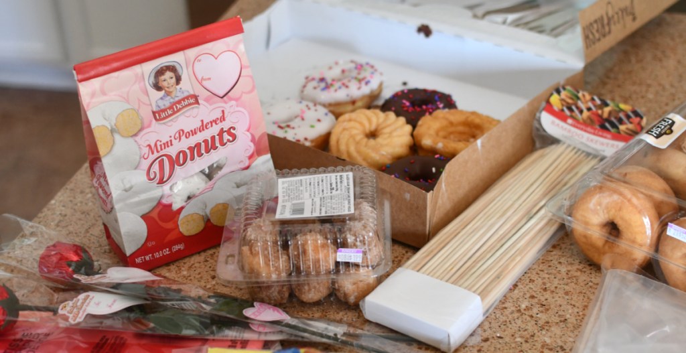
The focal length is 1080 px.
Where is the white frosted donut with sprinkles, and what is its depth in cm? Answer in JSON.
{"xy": [343, 86], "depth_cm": 131.8}
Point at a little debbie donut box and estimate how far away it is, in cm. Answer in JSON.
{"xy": [171, 141], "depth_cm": 95.5}
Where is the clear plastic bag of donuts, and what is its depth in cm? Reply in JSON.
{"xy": [309, 236], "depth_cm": 91.8}
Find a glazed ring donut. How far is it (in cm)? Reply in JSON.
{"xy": [615, 223], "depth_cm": 96.0}
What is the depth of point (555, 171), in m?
1.078
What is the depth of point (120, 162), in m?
0.938
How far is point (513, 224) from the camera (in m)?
1.007
